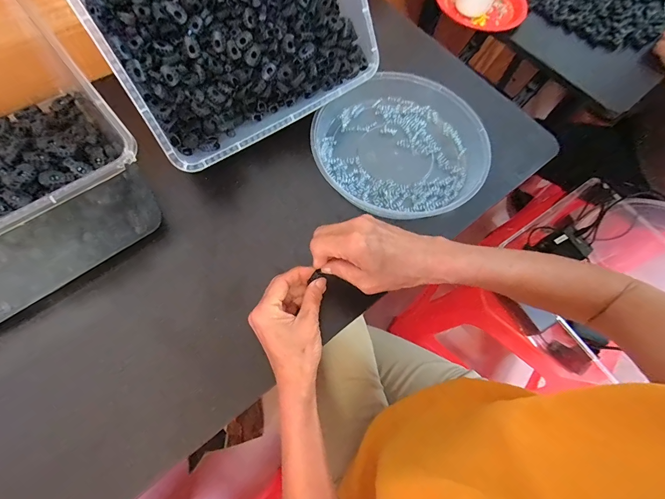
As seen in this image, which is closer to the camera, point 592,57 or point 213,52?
point 213,52

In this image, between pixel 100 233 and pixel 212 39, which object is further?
pixel 212 39

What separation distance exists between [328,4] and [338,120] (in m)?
0.14

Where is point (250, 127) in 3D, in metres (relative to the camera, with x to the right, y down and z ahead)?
(-0.105, -0.156, 0.423)

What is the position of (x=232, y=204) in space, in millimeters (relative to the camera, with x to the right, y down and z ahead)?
(-144, -65, 476)

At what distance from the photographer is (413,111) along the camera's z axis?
497 mm

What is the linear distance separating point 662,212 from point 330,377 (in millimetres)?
674

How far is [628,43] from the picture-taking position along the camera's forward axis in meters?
0.61

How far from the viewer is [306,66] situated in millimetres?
413

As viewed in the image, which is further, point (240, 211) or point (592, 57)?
point (592, 57)

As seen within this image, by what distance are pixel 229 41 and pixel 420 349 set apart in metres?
0.53

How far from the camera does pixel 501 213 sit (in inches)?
51.10

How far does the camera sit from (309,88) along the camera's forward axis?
1.368 feet

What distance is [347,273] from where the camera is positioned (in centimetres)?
32.3

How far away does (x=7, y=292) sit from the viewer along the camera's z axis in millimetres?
323

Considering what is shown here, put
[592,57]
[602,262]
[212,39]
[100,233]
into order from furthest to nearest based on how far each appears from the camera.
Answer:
[602,262] → [592,57] → [212,39] → [100,233]

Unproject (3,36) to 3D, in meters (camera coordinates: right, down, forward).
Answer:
(-0.392, -0.254, 0.395)

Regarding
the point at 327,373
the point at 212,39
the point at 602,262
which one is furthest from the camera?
the point at 602,262

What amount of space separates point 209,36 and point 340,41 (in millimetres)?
158

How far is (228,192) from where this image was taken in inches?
18.76

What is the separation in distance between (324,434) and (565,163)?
33.62 inches

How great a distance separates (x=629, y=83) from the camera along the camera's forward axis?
64.2 centimetres

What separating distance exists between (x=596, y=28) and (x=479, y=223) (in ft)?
2.44
